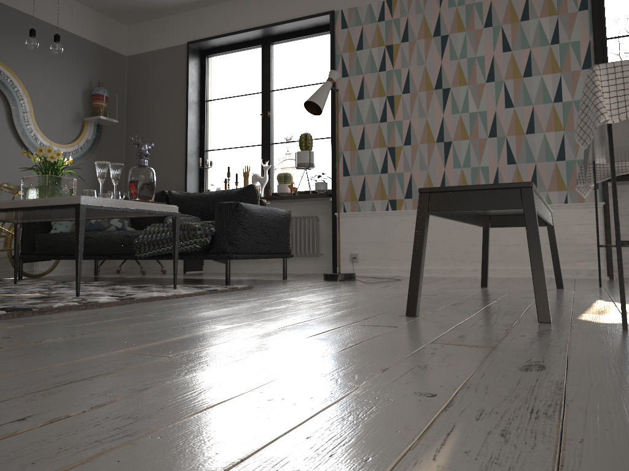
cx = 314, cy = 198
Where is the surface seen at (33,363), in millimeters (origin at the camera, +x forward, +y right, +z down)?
(1126, -582, 343)

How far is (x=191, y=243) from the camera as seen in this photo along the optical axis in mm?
3788

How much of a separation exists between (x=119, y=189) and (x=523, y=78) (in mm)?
4560

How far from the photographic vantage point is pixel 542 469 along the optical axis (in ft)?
1.87

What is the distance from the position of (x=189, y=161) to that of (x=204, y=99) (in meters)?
0.78

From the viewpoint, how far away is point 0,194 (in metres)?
5.10

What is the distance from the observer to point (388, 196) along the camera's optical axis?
5028 mm

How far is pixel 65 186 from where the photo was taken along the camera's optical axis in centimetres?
324

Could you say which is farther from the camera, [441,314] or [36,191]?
[36,191]

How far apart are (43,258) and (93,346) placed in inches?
142

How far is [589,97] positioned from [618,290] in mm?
1854

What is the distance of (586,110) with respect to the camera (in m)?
1.62

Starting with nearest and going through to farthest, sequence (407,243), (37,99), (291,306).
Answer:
(291,306) → (407,243) → (37,99)

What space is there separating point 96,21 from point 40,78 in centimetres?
111

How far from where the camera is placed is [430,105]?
16.2 feet

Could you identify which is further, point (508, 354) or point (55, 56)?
point (55, 56)

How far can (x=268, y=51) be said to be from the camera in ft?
19.6

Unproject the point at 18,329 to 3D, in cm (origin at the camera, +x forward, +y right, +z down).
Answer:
(165, -90, 40)

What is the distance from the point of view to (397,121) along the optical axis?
506cm

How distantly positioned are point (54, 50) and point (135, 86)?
127 inches

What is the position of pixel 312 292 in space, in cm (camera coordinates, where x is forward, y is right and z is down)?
(305, -1, 53)

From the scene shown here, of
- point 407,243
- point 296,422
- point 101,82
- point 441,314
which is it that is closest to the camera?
point 296,422

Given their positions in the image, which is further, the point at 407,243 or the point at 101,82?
the point at 101,82
